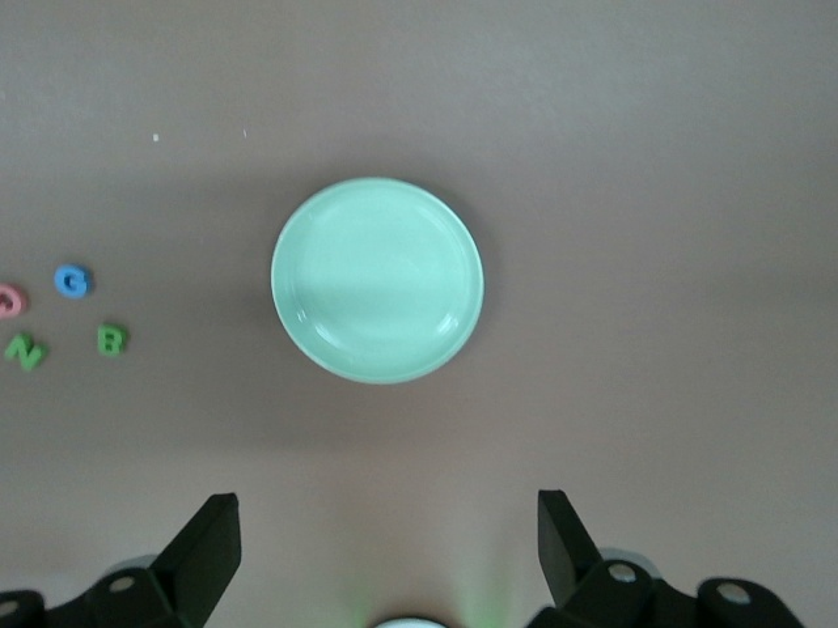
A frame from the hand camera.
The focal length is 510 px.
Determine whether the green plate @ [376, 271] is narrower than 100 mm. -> no
